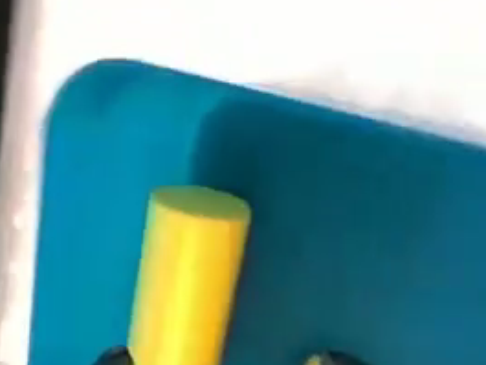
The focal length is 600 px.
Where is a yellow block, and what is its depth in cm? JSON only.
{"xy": [197, 217], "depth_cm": 17.1}
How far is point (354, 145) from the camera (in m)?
0.18
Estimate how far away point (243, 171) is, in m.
0.20
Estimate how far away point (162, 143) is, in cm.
21.0
